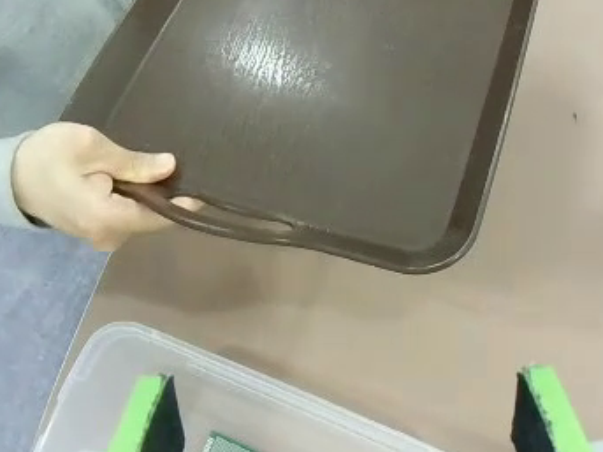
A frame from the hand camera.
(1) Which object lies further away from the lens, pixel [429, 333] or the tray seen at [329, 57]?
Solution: pixel [429, 333]
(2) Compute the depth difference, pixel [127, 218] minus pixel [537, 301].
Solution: -12.4 cm
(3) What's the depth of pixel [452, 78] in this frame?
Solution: 44.0 cm
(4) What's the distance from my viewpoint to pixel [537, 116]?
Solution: 62.0 cm
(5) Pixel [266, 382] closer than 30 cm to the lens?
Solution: no
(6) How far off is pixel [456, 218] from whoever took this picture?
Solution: 39.8 cm
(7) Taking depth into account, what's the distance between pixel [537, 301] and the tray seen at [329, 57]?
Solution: 29.0 cm
